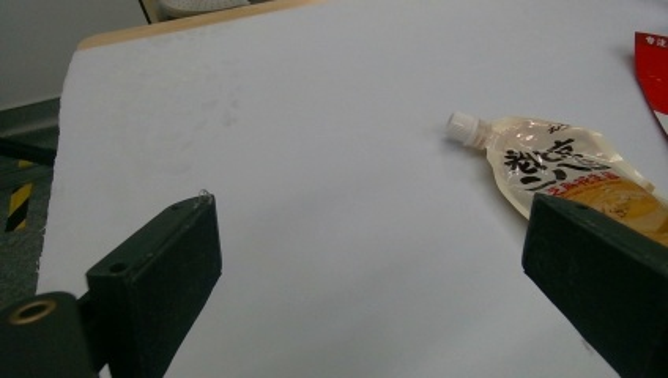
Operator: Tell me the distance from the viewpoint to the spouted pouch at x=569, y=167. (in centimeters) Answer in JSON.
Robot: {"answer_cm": 20.8}
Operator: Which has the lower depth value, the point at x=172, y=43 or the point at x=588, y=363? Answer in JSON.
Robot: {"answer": "point at x=588, y=363"}
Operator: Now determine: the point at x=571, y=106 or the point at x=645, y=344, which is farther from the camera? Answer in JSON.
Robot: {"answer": "point at x=571, y=106"}
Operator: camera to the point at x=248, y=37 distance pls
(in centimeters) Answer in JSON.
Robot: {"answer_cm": 35.4}
